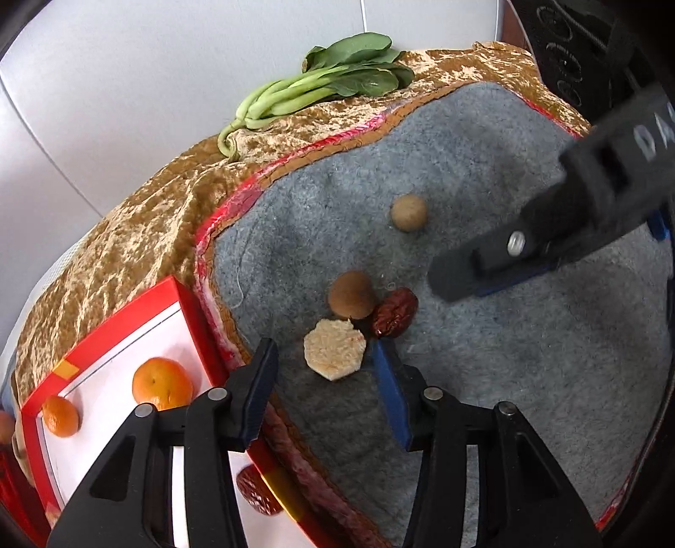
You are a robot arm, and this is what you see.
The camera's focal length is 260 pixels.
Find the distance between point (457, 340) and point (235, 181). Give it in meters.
0.179 m
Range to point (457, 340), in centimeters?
12.1 cm
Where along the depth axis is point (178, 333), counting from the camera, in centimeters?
13.9 cm
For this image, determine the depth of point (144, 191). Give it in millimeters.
207 mm
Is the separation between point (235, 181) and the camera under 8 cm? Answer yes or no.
no
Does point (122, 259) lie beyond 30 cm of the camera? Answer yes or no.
no
